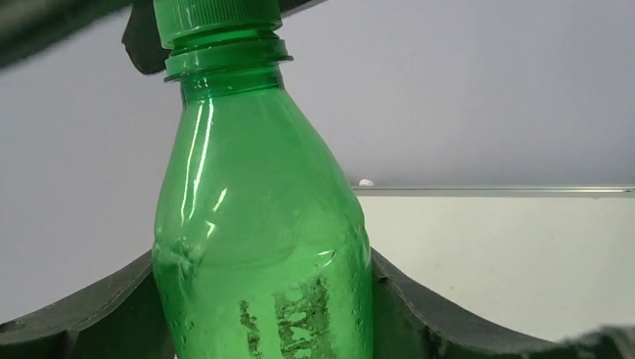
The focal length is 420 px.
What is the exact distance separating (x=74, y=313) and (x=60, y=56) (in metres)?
0.666

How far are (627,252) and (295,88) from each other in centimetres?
69.0

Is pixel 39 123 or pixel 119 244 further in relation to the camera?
pixel 119 244

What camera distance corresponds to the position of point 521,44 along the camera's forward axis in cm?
70.0

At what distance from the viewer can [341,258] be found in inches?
3.80

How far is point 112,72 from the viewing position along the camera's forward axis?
26.53 inches

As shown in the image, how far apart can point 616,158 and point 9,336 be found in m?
0.871

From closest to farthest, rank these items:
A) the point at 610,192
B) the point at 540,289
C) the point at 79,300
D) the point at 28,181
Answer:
1. the point at 79,300
2. the point at 28,181
3. the point at 540,289
4. the point at 610,192

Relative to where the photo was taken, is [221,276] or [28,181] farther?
[28,181]

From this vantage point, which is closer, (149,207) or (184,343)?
(184,343)

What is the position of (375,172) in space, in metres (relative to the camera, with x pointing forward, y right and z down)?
(1.035, 0.136, -0.015)

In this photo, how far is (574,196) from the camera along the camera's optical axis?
75.8 cm

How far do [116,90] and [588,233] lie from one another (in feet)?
2.550

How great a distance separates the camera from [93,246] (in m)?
0.643

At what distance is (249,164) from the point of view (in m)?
0.092

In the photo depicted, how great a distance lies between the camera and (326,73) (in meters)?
0.925

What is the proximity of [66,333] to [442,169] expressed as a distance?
0.917 meters

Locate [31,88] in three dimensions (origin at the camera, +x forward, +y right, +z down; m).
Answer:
(0.579, -0.409, -0.131)

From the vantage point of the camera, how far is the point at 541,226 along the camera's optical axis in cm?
71.6

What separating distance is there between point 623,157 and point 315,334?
2.675 feet

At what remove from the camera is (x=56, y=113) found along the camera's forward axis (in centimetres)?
60.5

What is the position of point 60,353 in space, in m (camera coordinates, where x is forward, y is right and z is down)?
(0.061, -0.040, 0.027)

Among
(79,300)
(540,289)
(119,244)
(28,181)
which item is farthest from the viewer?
(119,244)
